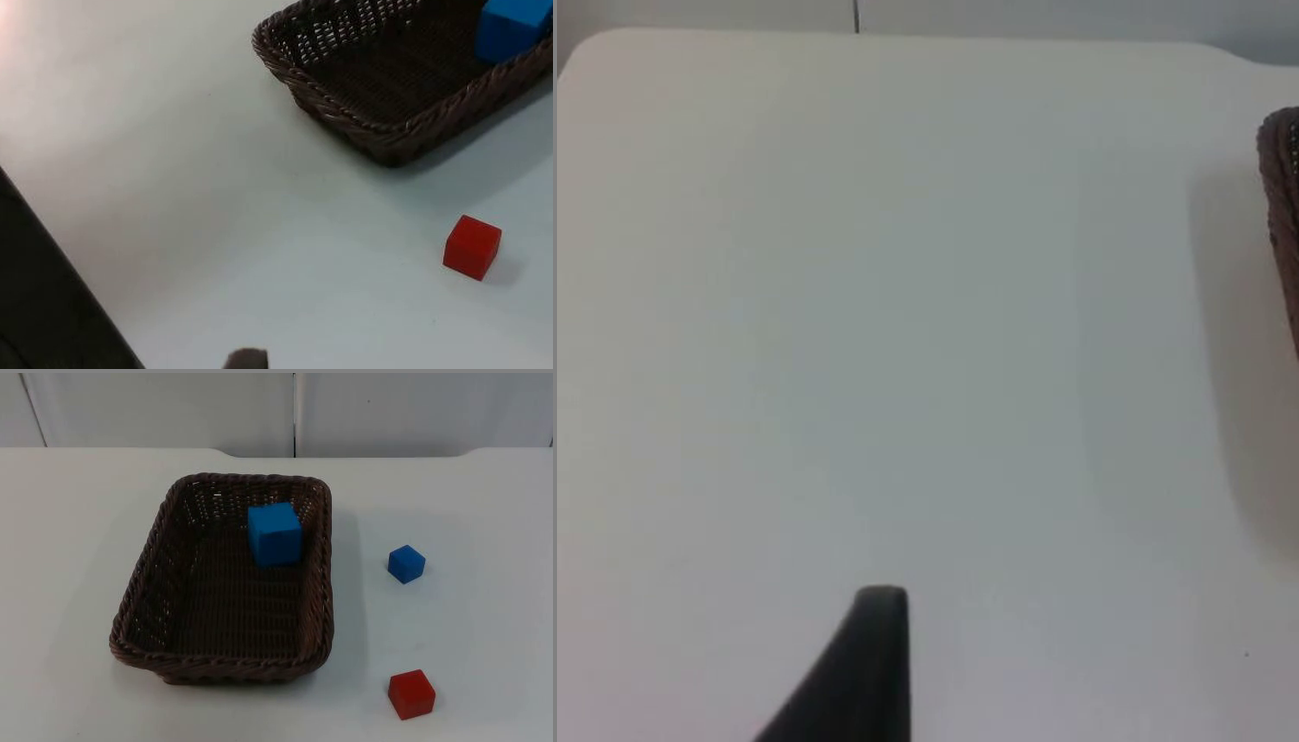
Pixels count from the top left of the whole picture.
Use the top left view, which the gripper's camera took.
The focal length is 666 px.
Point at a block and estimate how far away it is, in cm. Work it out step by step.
Pixel: (514, 20)
Edges: (480, 13), (542, 35)
Span in the image = √((542 - 480)² + (35 - 13)²) = 66 px
Real span ≈ 5.5 cm
Distance from the camera = focal length · real span / span in the image = 666 · 5.5 / 66 = 55.5 cm
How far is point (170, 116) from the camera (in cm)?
60.6
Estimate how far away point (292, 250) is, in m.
0.49
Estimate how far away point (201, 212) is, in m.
0.53
